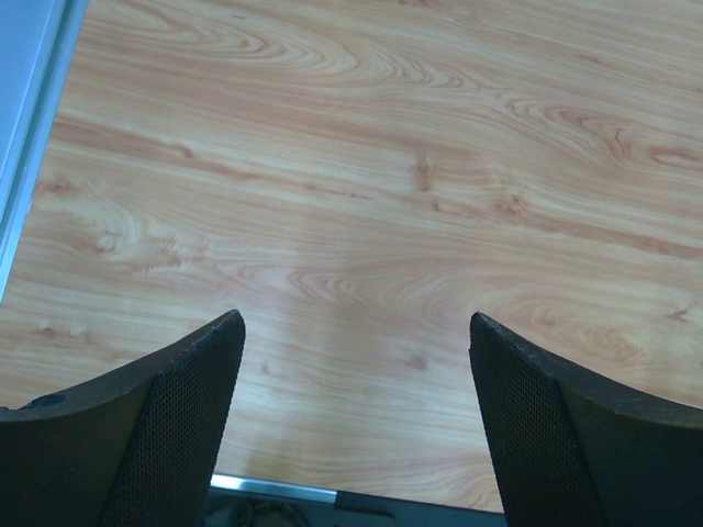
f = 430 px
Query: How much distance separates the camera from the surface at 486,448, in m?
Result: 0.374 metres
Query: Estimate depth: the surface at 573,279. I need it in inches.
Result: 15.8 inches
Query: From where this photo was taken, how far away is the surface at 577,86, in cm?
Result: 42.2 centimetres
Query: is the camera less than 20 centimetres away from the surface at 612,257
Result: no
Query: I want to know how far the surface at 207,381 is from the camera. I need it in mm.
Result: 112 millimetres
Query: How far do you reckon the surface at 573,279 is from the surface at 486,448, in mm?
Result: 175 millimetres
